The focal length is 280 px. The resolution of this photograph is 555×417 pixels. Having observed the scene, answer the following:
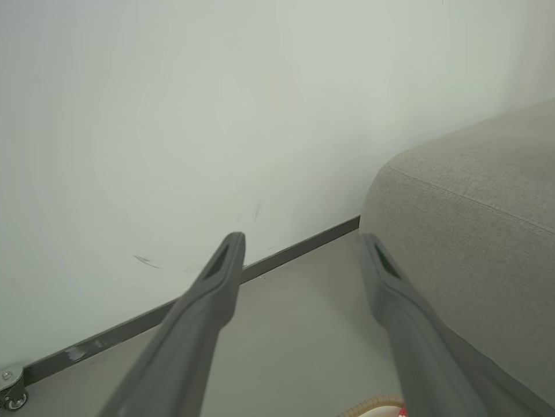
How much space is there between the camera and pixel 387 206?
514 millimetres

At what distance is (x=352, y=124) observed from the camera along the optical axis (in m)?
0.757

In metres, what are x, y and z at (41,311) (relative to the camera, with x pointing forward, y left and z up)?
(0.578, 0.469, -0.205)

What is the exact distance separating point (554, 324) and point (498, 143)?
0.313m

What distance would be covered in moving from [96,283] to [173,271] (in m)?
0.152

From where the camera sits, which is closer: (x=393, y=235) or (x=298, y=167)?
(x=393, y=235)

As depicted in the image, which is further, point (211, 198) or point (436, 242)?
point (211, 198)

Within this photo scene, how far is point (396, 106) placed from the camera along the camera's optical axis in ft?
2.626

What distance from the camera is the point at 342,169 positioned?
0.804 metres

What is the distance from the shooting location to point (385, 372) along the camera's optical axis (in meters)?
0.516

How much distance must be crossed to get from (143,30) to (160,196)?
295mm

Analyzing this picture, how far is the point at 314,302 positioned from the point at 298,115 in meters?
0.461

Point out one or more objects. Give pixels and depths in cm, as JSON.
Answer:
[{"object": "white wall", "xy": [169, 116], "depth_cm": 55.8}, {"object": "seat", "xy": [544, 232], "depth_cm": 30.4}]

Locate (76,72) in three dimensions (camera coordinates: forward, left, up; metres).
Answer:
(0.475, 0.320, 0.217)

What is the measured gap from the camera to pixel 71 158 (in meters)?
0.516

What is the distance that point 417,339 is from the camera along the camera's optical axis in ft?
0.191

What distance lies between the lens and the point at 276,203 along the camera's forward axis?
74.5cm
